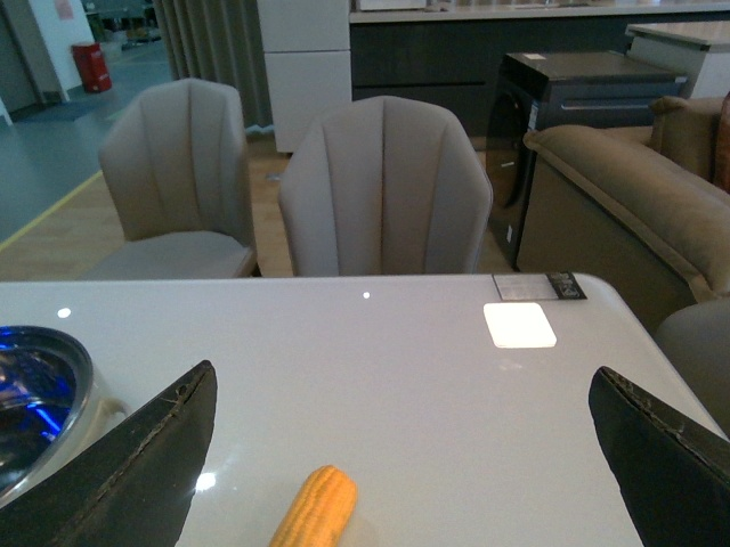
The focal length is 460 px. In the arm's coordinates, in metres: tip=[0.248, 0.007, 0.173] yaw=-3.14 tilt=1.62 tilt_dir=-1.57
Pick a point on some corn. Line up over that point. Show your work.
Corn: at (314, 506)
Going straight down, the gripper lands: below the picture
Error right in the picture ≈ -0.059 m
Error up in the picture ≈ 0.167 m
Picture right, in the arm's axes = (cos(yaw), sin(yaw)) = (cos(-3.14), sin(-3.14)) = (-1.000, -0.002)
Picture up, in the arm's axes = (-sin(yaw), cos(yaw)) = (0.002, -1.000)
Move = error right * picture right + error up * picture up = -0.059 * (-1.000, -0.002) + 0.167 * (0.002, -1.000) = (0.059, -0.167) m
Target = tip + move = (0.248, 0.007) + (0.059, -0.167) = (0.307, -0.160) m
Distance to move = sqrt(0.059^2 + (-0.167)^2) = 0.177 m
Lined up before moving (within 0.02 m)? 0.177 >= 0.02, so no
